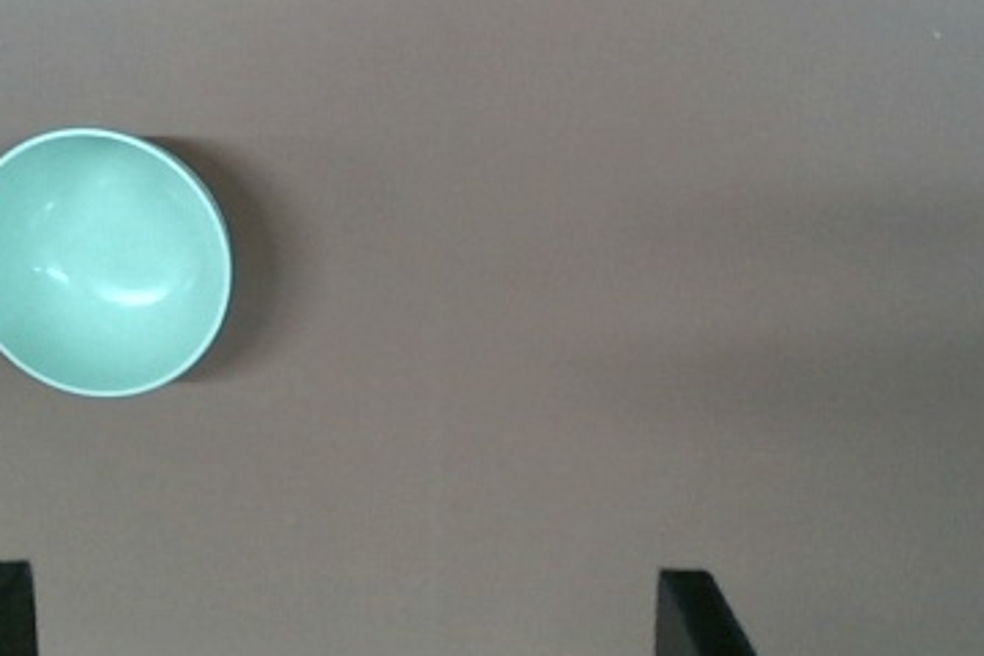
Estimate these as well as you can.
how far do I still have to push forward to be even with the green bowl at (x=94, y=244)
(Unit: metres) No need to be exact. about 0.39 m
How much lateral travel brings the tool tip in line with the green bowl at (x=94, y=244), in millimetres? 159 mm to the left
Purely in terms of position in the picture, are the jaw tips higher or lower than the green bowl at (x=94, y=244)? lower
